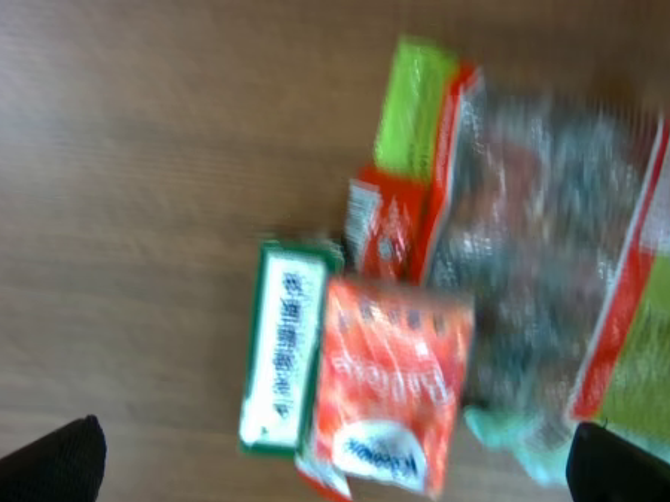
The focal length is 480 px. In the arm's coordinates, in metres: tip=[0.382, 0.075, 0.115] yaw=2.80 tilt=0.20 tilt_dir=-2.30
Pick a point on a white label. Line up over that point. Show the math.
White label: at (297, 274)
Going straight down, the gripper lands at: (319, 306)
Offset right in the image ≈ -0.008 m
Offset up in the image ≈ 0.008 m
Image right, in the arm's axes = (cos(yaw), sin(yaw)) = (cos(2.80), sin(2.80)) = (-0.942, 0.335)
Image up, in the arm's axes = (-sin(yaw), cos(yaw)) = (-0.335, -0.942)
Move = offset right × image right + offset up × image up = -0.008 × (-0.942, 0.335) + 0.008 × (-0.335, -0.942) = (0.005, -0.010) m
Target = tip + move = (0.382, 0.075) + (0.005, -0.010) = (0.387, 0.065) m
Distance to move = √(0.005² + (-0.010)²) = 0.011 m
Lined up already (within 0.02 m)? 0.011 < 0.02, so yes
